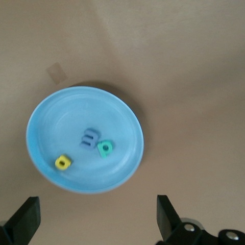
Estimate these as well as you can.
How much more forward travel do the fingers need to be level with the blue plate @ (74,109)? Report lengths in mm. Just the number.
175

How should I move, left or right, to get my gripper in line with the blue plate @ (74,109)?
left

